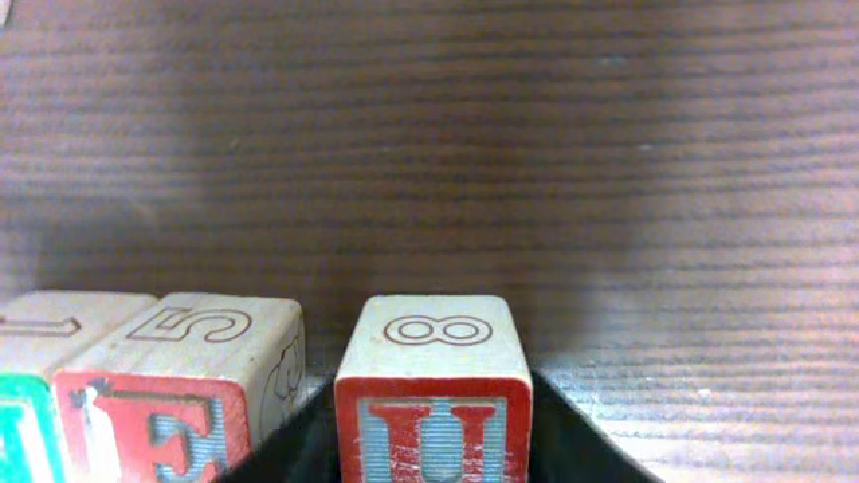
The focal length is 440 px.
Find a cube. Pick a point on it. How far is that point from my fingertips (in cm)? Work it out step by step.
Where the fingertips would meet: at (428, 395), depth ~ 9.5 cm
Cube: at (434, 376), depth ~ 6.6 cm
Forward = object depth - fingertip depth = 6.6 - 9.5 = -2.9 cm
Right of the fingertips ~ 0.1 cm
Down from the fingertips ~ -1.3 cm
Straight-line distance = sqrt(forward**2 + right**2 + down**2) = sqrt((-2.9)**2 + 0.1**2 + (-1.3)**2) = 3.2 cm
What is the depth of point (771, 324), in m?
0.095
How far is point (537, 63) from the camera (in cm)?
8.0
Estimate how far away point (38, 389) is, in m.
0.067
